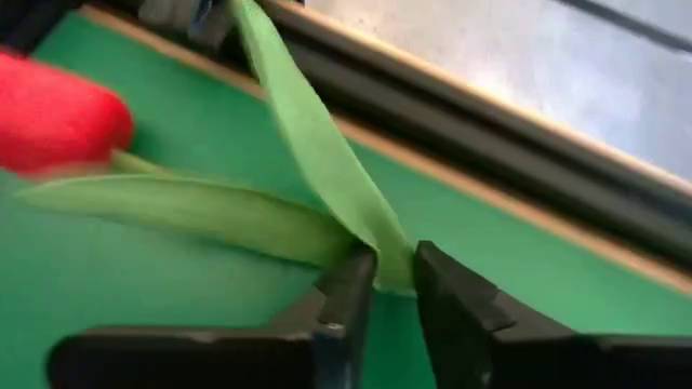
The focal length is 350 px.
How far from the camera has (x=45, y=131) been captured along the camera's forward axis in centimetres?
8.4

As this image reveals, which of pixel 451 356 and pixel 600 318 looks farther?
pixel 600 318

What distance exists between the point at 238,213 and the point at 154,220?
0.021m

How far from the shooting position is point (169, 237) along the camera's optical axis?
0.090 metres

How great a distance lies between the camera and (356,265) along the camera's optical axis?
0.281ft

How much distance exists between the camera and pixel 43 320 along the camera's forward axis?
0.078 m

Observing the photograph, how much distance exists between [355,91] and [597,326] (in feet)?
0.315

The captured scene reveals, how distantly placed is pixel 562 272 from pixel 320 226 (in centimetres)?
7.1

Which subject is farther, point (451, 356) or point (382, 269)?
point (382, 269)

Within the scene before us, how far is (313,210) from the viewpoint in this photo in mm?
98

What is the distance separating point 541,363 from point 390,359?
0.188 feet

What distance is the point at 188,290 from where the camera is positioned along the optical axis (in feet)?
0.283

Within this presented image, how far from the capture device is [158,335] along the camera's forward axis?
3.5cm

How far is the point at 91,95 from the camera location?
0.089 metres

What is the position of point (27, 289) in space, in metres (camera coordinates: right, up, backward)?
(-0.073, -0.021, -0.079)

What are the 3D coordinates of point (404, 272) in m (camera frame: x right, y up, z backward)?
(0.015, -0.021, -0.097)
